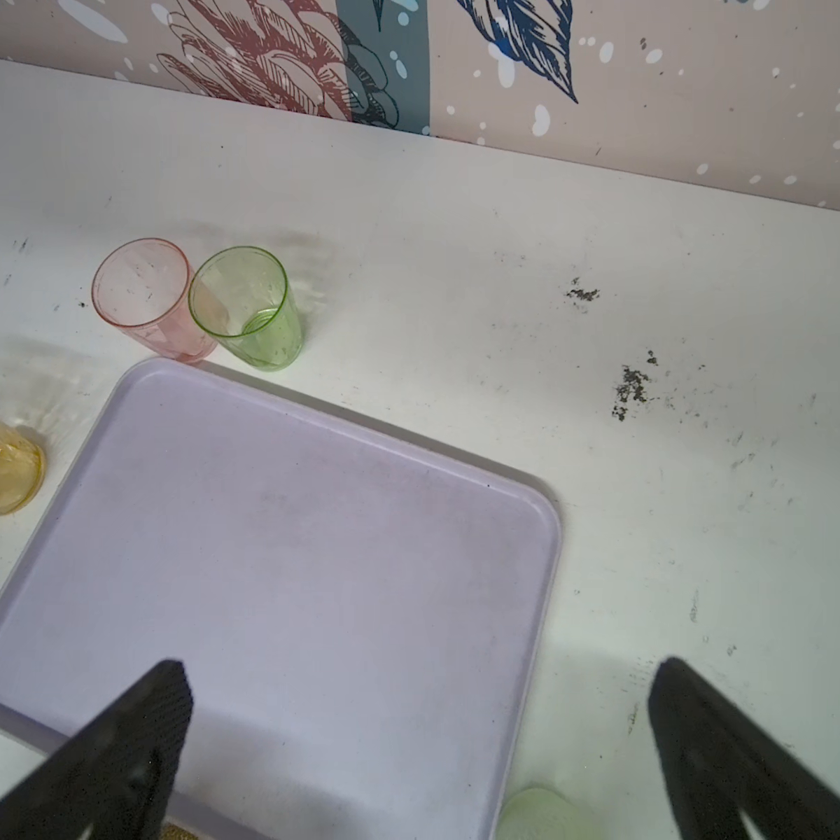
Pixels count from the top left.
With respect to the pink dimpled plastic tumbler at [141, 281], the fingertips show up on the right side of the frame.
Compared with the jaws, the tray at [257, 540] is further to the left in the image.
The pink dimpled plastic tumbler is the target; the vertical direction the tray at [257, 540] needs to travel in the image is up.
